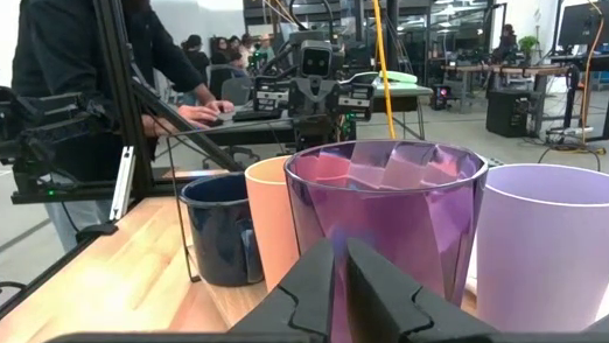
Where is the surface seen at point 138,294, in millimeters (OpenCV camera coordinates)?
(-195, 145, 439)

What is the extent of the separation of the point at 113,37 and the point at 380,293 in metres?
0.76

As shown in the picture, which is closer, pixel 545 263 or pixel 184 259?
pixel 545 263

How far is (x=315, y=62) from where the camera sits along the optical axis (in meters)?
0.59

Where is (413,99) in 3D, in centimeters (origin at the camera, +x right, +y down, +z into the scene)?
(34.1, -22.2, 119.7)

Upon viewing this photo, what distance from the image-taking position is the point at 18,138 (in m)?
0.71

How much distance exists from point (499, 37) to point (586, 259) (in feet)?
17.83

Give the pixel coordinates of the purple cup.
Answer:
(385, 228)

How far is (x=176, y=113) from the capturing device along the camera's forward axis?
2.465ft

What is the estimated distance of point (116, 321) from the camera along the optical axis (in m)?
0.39

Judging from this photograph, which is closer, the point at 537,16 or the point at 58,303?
the point at 58,303

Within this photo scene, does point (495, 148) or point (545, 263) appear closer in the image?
point (545, 263)

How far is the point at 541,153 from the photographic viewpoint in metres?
3.84

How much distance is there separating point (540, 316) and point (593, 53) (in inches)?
195.68

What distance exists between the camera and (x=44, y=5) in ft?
2.61

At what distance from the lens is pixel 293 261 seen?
0.862 ft

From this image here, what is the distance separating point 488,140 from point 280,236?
4.70 meters

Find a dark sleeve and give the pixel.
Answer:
(77, 46)

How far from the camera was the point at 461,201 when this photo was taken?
0.442 ft
